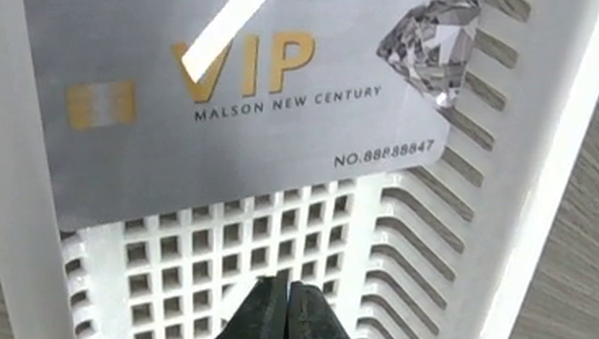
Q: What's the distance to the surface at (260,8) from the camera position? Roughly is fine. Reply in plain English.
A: That's 125 mm.
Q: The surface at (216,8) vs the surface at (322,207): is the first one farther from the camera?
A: No
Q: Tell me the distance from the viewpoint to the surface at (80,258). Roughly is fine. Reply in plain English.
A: Close to 150 mm.
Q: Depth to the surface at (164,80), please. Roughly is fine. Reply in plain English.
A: Maybe 125 mm.
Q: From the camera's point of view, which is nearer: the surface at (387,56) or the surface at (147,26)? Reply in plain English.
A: The surface at (147,26) is closest.
